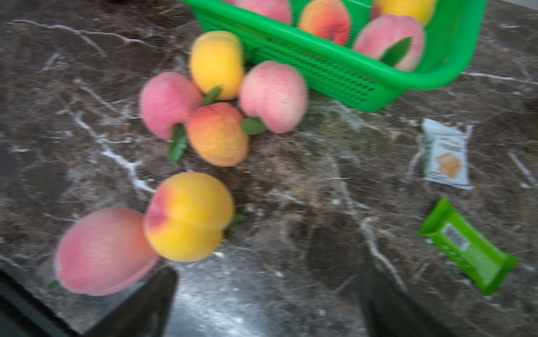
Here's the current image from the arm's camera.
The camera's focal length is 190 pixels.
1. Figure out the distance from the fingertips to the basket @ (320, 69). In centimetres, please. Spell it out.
Twenty-two centimetres
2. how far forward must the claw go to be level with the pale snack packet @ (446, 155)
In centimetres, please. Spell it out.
Sixteen centimetres
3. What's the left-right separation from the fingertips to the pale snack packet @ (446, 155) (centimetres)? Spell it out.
Right twenty-two centimetres
